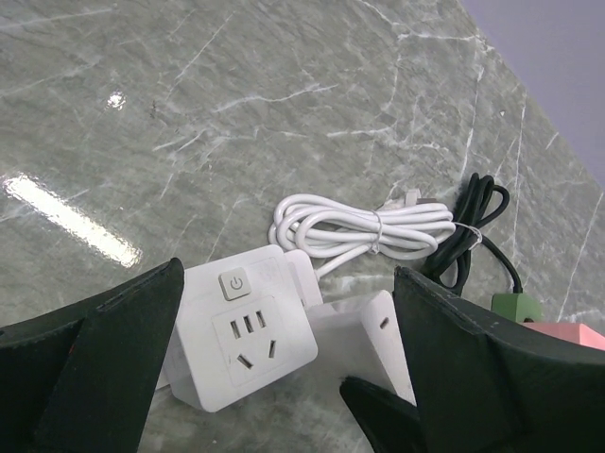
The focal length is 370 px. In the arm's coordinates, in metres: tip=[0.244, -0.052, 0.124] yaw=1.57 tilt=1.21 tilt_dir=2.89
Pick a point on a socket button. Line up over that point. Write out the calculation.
Socket button: at (233, 282)
Where the gripper would land: (258, 278)
Gap right in the image ≈ -0.012 m
Gap up in the image ≈ -0.002 m
Image right, in the arm's axes = (cos(yaw), sin(yaw)) = (cos(1.57), sin(1.57)) = (0.001, 1.000)
Image up, in the arm's axes = (-sin(yaw), cos(yaw)) = (-1.000, 0.001)
Move = gap right * image right + gap up * image up = -0.012 * (0.001, 1.000) + (-0.002) * (-1.000, 0.001) = (0.002, -0.012) m
New position = tip + move = (0.244, -0.052) + (0.002, -0.012) = (0.246, -0.064) m
Length of the move = sqrt(0.002^2 + (-0.012)^2) = 0.012 m
Lined up before moving (within 0.02 m)? 0.012 < 0.02, so yes
